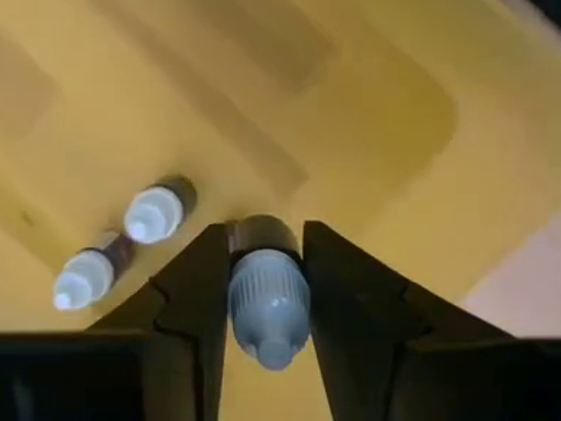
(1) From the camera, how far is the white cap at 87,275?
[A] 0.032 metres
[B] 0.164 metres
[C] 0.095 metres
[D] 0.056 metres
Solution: [B]
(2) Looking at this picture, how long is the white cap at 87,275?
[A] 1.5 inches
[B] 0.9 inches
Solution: [B]
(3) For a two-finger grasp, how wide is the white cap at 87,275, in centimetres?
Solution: 1.6 centimetres
